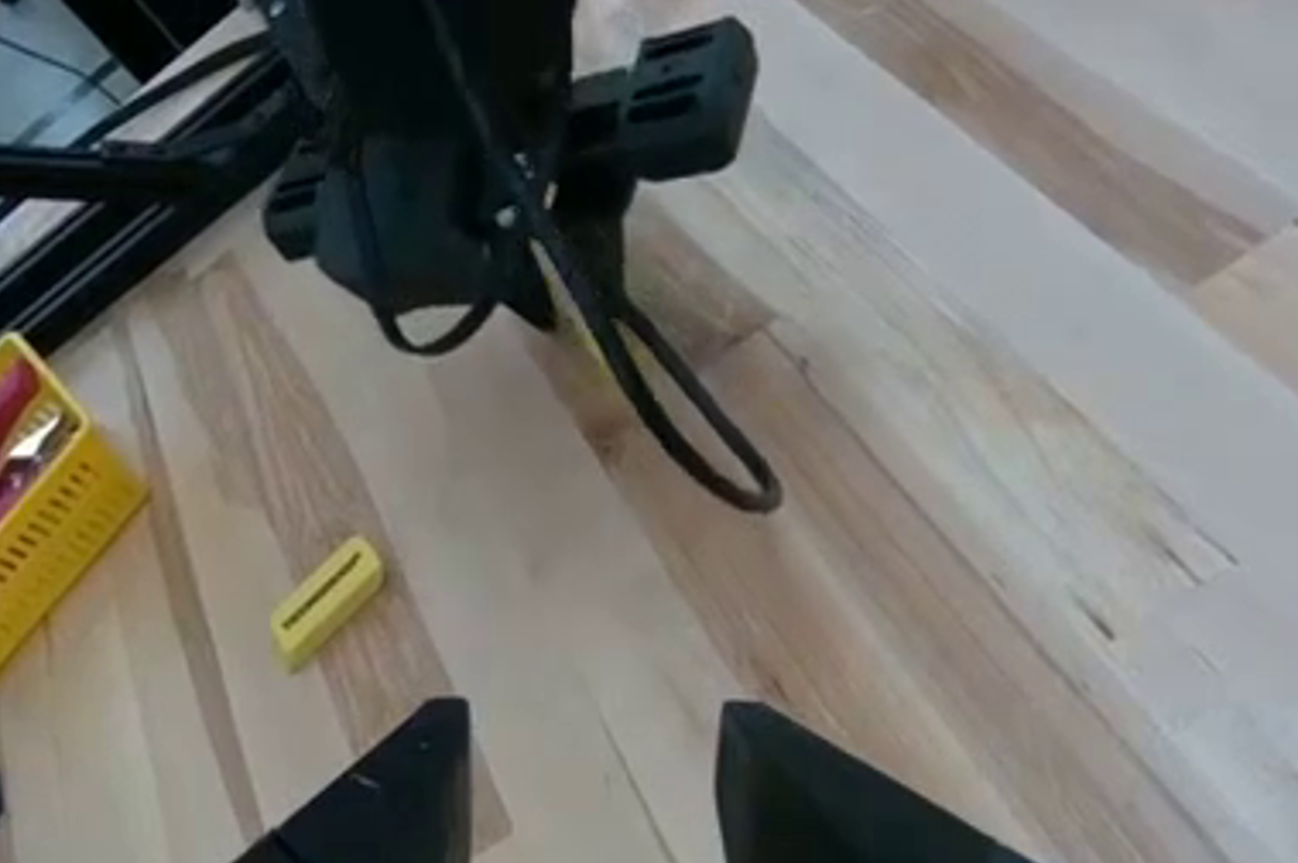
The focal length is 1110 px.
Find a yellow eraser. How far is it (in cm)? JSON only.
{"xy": [340, 583], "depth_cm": 43.7}
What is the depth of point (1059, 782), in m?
0.294
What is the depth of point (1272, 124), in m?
0.348
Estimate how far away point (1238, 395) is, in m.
0.317
